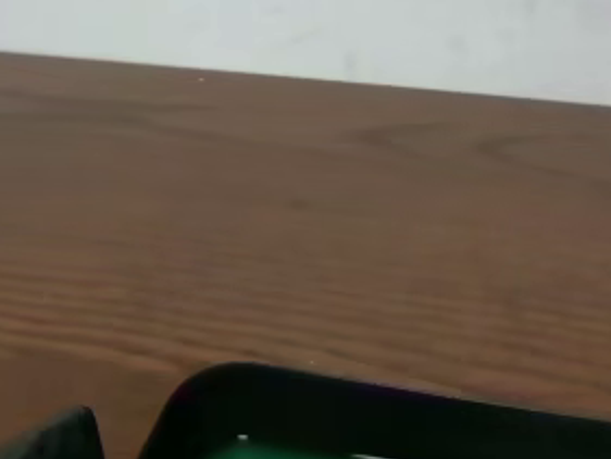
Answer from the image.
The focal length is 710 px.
The depth offset of the point at 542,57 relative to the point at 257,240 is 14.4 cm.
The depth of the point at 288,85 is 60.1 cm.
Along the camera's viewing axis, the point at 368,46 is 58.0 cm out.
The point at 220,205 sits 44.8 cm from the camera.
Looking through the camera, the point at 477,68 is about 57.6 cm away.
